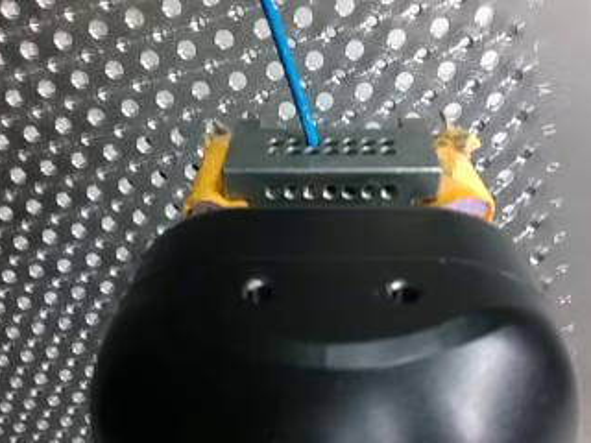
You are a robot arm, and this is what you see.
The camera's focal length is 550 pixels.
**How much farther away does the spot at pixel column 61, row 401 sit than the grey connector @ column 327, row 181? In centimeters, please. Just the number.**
27.9

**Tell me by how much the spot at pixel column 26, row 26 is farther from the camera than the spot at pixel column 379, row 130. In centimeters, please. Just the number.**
15.5

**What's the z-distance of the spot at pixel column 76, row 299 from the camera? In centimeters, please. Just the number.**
35.6

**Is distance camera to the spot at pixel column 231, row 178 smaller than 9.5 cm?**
nope

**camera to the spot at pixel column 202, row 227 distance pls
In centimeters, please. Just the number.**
9.3

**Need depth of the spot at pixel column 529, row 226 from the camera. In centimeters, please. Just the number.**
29.4

